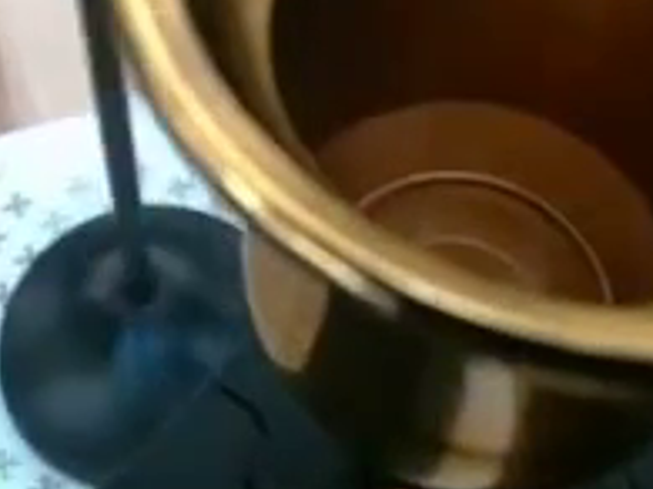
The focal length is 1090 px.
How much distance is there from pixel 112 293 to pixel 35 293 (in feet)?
0.07

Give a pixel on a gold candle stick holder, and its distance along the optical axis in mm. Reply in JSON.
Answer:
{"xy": [627, 51], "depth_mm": 90}

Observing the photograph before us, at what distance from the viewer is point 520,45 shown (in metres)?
0.09

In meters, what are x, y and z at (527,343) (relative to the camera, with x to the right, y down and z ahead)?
(0.009, 0.004, 0.051)

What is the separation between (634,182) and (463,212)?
0.57 inches

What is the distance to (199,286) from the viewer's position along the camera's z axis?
0.795 ft

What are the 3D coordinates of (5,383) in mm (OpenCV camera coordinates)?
(-71, 30, 243)

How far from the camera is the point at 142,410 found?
0.760 ft

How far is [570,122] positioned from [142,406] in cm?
15.6

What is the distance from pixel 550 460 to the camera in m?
0.06

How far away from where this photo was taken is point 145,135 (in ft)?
0.92

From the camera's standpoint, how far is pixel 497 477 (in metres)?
0.07

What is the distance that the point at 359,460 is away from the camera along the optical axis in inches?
2.74

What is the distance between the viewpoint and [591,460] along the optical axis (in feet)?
0.21
